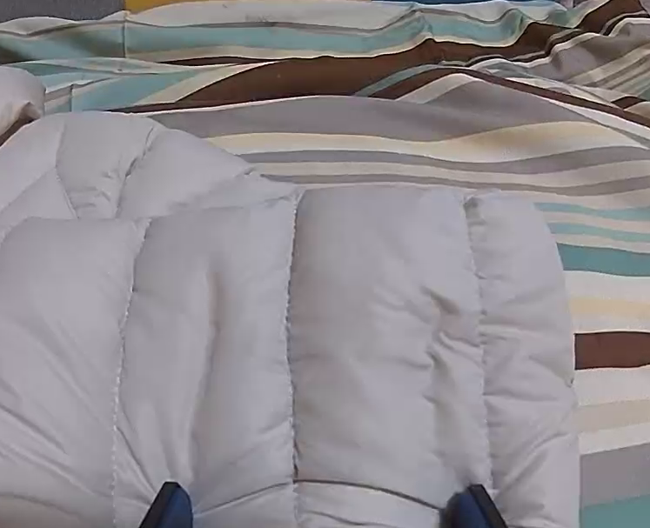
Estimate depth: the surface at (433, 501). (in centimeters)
Roughly 10.0cm

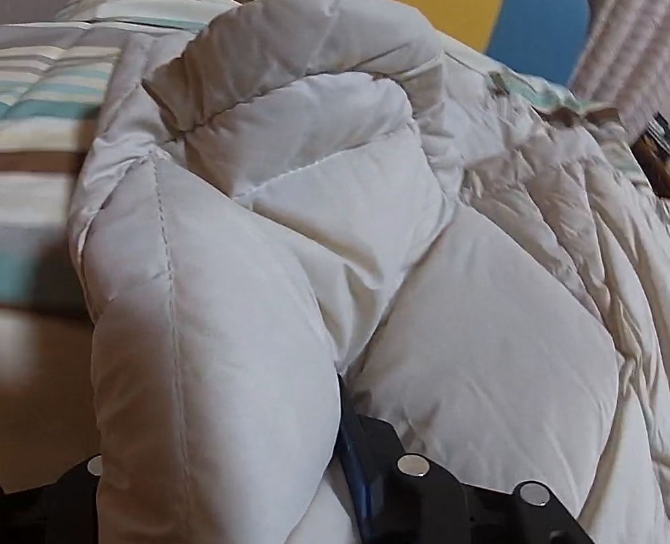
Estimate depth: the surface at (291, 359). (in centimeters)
Roughly 8.6cm

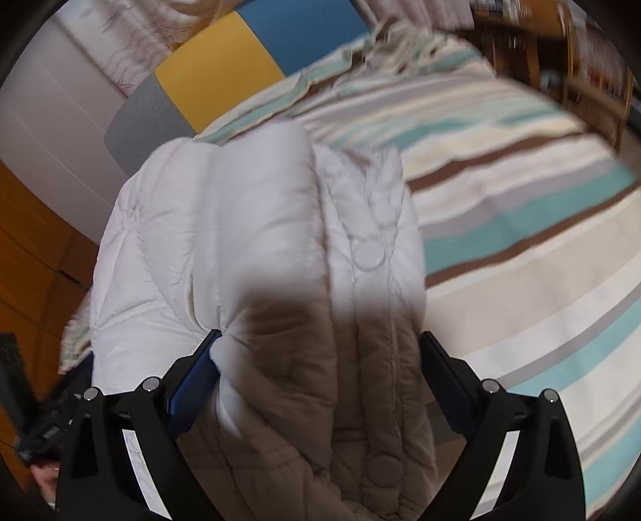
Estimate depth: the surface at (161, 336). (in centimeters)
Roughly 12.4cm

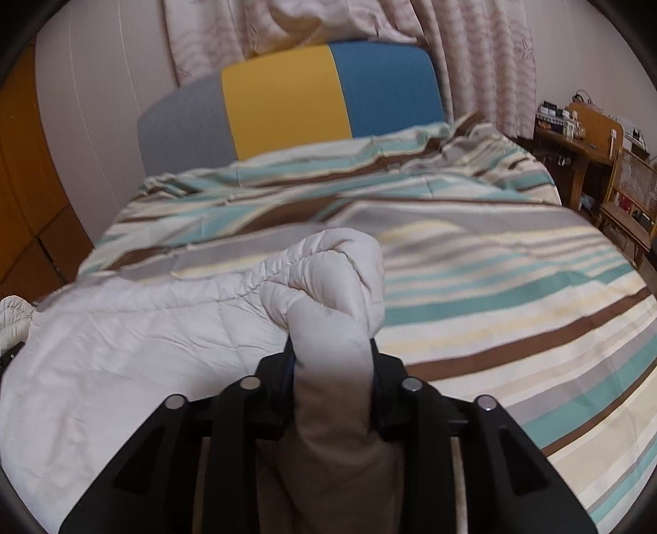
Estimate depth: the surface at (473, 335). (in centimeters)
Roughly 16.8cm

